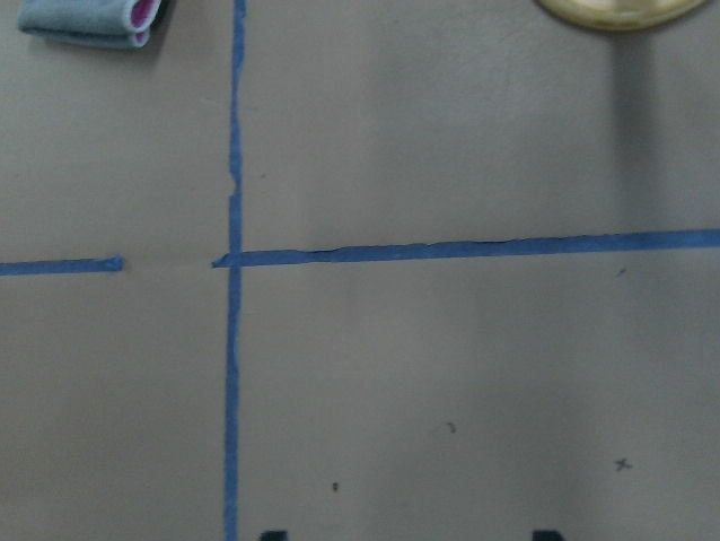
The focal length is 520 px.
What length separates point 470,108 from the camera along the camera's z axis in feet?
1.09

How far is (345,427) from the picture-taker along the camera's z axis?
1.086ft

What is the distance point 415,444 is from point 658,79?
0.858 ft

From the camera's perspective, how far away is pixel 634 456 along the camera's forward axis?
289mm

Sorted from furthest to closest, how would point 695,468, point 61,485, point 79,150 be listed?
point 79,150, point 61,485, point 695,468

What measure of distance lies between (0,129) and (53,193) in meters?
0.08

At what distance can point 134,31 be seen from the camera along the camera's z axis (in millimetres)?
373

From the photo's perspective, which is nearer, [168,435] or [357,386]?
[357,386]

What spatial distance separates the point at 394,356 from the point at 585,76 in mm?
208

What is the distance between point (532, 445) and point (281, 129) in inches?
10.24

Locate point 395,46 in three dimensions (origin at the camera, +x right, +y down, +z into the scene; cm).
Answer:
(2.4, -15.0, 35.0)

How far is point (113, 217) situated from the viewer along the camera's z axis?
1.284 feet

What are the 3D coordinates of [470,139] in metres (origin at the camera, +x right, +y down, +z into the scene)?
(0.070, -0.083, 0.331)

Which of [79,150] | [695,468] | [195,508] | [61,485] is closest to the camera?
[695,468]

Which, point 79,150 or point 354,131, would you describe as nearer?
point 354,131

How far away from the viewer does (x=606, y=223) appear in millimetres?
305

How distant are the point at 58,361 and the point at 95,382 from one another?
37 mm

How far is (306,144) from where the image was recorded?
358mm

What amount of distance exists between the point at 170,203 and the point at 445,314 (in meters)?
0.21

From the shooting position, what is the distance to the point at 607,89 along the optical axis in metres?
0.31

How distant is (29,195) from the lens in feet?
1.35

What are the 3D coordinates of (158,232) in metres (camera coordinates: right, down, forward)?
(-0.147, -0.028, 0.380)

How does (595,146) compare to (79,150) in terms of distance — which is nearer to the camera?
(595,146)
